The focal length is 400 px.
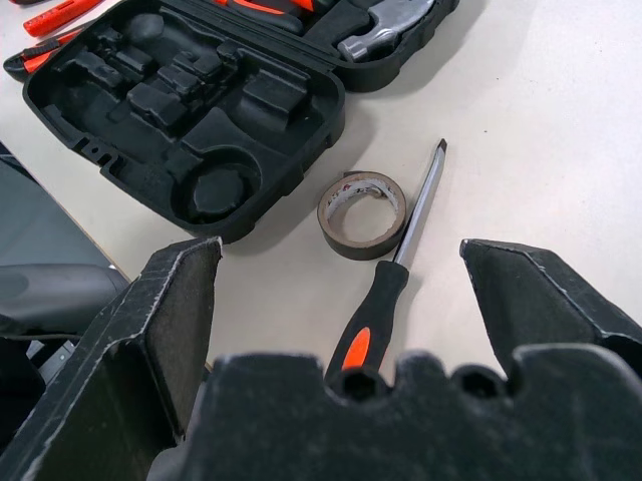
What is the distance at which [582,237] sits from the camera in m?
0.197

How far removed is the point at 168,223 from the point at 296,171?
91mm

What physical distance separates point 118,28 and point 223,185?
207 millimetres

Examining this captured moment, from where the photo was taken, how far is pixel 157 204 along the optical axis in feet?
0.783

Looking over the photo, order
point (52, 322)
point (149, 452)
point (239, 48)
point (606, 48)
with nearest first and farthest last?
point (149, 452), point (606, 48), point (239, 48), point (52, 322)

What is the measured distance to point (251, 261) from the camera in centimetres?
23.3

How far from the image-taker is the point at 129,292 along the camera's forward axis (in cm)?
6.6

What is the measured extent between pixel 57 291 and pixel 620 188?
0.522m

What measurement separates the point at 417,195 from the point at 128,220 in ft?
0.611

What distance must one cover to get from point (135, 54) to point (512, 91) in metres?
0.285

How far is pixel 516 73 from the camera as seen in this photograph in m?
0.250

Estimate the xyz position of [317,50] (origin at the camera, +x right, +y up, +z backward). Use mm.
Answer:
(1, 128, -270)

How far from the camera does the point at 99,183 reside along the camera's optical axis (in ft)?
0.927

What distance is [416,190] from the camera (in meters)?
0.227

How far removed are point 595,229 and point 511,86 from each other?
0.104 metres

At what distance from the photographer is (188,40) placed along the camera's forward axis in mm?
323

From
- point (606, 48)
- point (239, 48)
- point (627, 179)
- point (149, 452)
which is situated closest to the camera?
point (149, 452)

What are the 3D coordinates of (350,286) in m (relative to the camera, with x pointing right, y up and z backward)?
(0.018, -0.026, -0.216)

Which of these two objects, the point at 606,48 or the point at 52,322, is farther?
the point at 52,322

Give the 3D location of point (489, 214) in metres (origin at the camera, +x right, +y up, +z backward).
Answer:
(0.092, 0.012, -0.212)

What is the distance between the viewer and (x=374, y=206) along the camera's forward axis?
23.0 centimetres

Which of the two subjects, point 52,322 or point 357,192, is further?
point 52,322

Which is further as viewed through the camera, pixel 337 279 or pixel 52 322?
pixel 52 322
